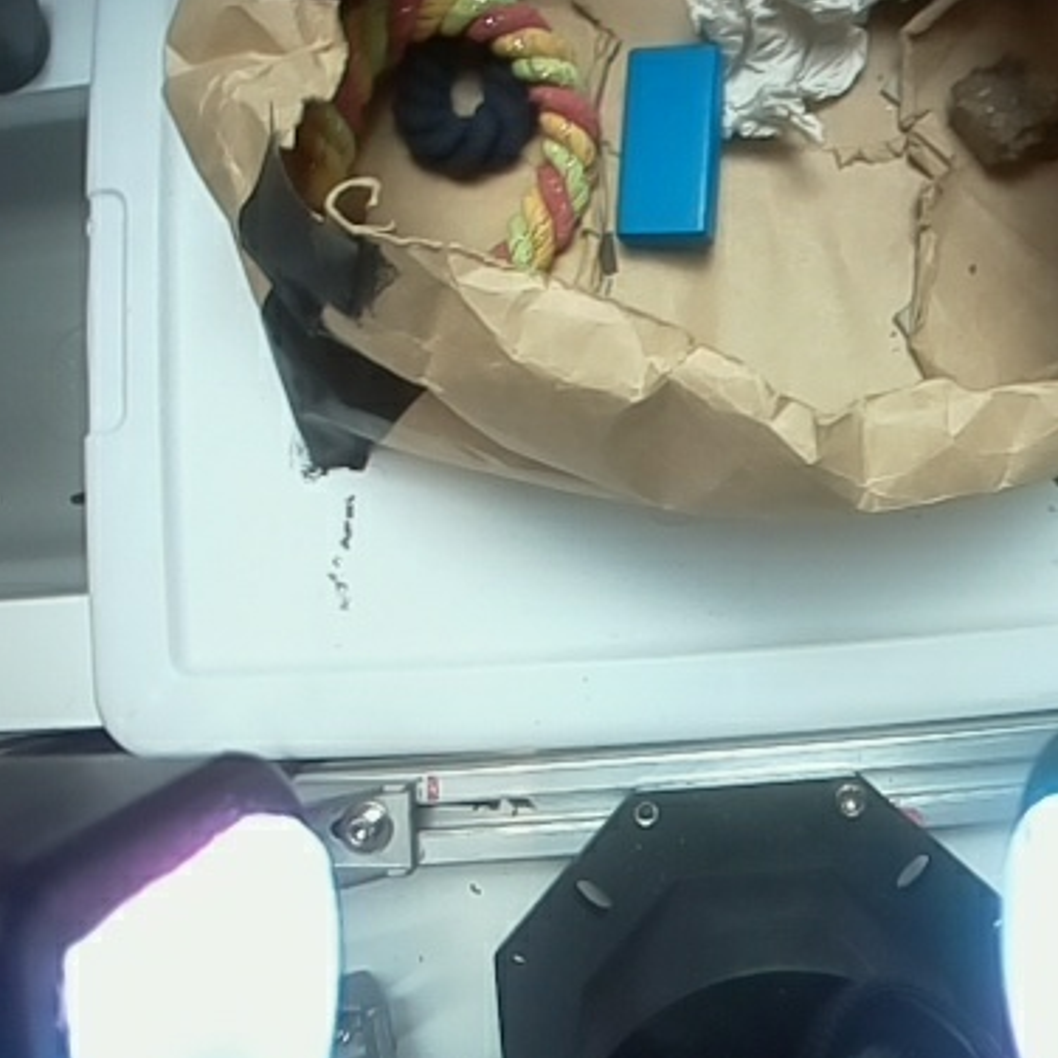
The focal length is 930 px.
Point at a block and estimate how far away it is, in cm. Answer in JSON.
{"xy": [668, 144], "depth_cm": 29.0}
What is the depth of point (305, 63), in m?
0.210
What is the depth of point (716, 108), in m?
0.290
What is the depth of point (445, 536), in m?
0.296
